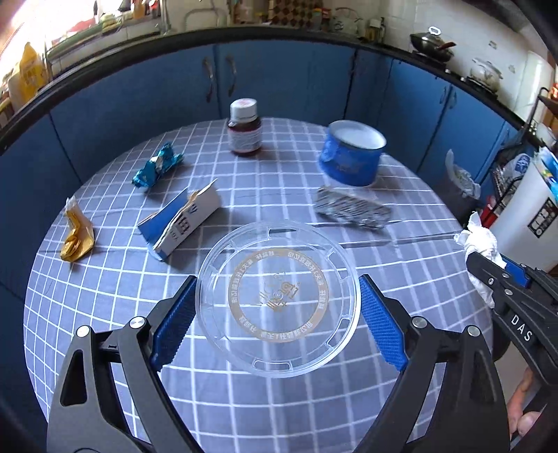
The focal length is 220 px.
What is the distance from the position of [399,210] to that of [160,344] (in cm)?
25.6

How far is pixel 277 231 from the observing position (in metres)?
0.13

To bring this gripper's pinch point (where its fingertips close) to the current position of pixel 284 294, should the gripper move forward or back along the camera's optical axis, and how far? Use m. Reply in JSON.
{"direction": "back", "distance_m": 0.018}

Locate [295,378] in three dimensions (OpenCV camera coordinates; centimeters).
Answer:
(1.2, 10.7, 12.1)

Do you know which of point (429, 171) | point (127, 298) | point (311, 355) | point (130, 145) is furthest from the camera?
point (429, 171)

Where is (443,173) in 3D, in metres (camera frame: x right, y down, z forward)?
(1.038, -0.319, 1.035)

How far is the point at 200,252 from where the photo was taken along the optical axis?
0.592 feet

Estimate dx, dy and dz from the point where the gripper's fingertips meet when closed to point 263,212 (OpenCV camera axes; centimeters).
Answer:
(-1.4, -4.7, 8.3)

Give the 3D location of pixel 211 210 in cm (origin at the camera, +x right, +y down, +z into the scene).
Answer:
(-6.4, -1.4, 20.1)

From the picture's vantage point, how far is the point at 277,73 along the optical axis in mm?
525

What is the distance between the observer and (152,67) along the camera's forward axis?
0.923 feet

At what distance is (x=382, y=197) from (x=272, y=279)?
18.8cm

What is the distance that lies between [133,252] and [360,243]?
0.722ft

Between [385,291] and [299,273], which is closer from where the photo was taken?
[299,273]

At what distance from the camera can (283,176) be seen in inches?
9.84

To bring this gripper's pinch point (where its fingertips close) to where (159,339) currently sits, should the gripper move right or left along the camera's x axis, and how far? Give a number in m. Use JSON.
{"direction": "left", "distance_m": 0.044}

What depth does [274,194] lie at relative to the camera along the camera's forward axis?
0.23 m

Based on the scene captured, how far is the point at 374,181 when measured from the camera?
25.6cm

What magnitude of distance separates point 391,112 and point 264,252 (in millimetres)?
1385

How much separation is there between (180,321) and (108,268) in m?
0.14

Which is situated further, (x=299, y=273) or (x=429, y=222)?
(x=429, y=222)

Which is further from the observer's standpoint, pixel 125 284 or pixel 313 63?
pixel 313 63

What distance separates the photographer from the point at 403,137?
1.12 metres

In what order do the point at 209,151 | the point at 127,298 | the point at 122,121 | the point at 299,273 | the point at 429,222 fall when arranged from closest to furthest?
the point at 299,273 < the point at 127,298 < the point at 429,222 < the point at 209,151 < the point at 122,121

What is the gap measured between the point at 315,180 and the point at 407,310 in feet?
0.57

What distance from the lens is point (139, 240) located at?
0.18 metres

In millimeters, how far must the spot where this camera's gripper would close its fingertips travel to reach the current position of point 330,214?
99
